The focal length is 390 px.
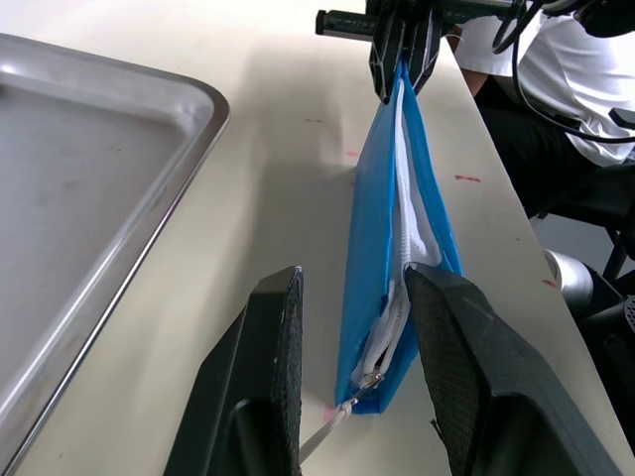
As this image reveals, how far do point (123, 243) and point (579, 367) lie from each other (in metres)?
0.226

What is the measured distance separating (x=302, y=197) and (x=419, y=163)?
110 mm

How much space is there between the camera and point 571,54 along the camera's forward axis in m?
0.814

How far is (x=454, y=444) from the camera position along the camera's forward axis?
0.231 ft

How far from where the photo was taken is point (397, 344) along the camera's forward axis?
113mm

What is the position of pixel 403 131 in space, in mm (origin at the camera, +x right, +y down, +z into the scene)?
(33, -41, 151)

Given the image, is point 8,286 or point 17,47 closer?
point 8,286

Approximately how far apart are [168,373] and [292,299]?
0.099 m

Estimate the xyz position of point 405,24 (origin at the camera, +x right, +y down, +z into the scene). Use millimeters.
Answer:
(47, -118, 214)

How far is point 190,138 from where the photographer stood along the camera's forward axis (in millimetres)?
251

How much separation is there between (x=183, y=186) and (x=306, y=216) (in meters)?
0.069

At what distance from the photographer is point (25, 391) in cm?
13.1

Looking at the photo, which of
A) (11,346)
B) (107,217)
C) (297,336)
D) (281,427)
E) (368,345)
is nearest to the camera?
(281,427)

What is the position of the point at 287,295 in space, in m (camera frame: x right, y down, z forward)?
(-0.006, 0.012, 0.078)

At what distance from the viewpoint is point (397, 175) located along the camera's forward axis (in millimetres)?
133

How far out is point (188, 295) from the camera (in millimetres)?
178

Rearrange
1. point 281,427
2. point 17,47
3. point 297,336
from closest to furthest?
1. point 281,427
2. point 297,336
3. point 17,47

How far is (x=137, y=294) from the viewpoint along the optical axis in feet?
0.571

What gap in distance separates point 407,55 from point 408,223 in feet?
0.425

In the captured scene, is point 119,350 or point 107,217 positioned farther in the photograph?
point 107,217

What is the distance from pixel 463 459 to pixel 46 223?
211mm

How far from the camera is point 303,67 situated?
0.362m

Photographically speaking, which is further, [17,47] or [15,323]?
[17,47]
